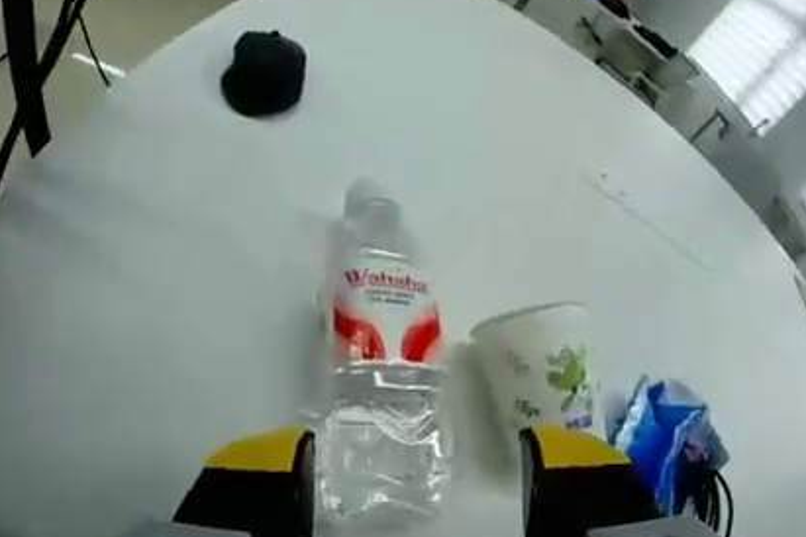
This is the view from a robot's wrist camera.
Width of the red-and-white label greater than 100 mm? No
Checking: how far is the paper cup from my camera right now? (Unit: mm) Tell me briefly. The estimated depth of the paper cup from the camera is 196 mm.
